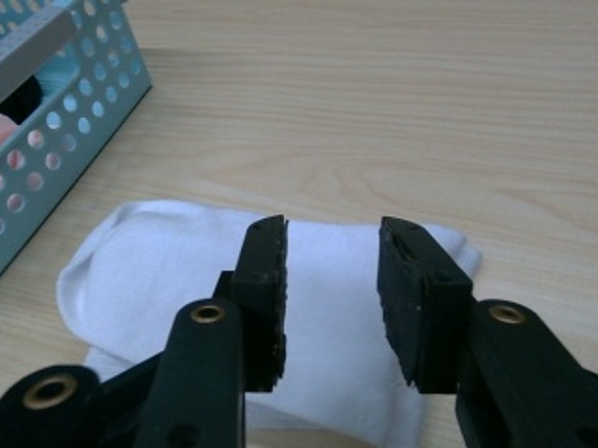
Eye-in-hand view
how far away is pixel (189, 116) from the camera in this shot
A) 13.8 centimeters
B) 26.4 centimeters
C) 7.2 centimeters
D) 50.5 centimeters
B
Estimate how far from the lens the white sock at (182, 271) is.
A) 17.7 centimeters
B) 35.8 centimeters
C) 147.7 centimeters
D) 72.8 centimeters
A
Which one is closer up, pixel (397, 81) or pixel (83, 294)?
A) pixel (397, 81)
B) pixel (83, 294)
B
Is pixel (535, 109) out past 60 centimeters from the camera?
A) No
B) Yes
A
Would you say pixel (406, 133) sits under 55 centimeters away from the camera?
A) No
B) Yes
B
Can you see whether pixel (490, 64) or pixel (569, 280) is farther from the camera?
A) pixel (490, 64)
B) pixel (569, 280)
A
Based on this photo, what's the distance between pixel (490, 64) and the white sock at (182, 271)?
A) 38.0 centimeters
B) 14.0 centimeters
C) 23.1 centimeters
C
